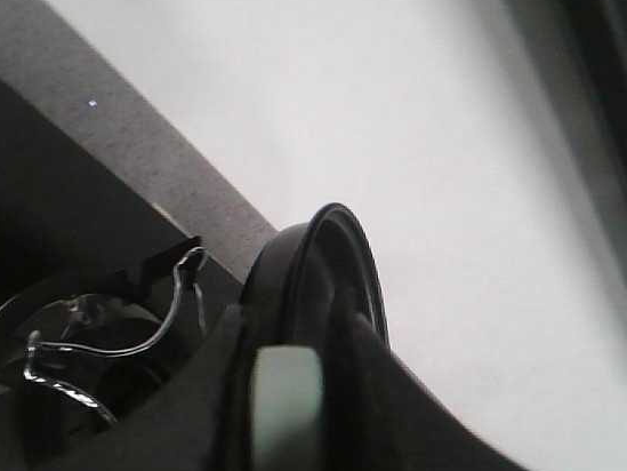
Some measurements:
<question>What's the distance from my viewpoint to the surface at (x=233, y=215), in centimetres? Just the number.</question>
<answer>51.5</answer>
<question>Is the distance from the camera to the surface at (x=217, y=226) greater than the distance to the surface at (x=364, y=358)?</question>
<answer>yes</answer>
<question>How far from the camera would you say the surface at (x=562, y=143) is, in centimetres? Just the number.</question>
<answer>47.0</answer>
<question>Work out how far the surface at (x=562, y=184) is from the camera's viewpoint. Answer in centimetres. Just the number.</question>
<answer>50.4</answer>
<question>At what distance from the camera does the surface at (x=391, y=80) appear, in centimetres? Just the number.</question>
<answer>43.5</answer>
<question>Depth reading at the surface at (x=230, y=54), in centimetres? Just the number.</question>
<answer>42.8</answer>
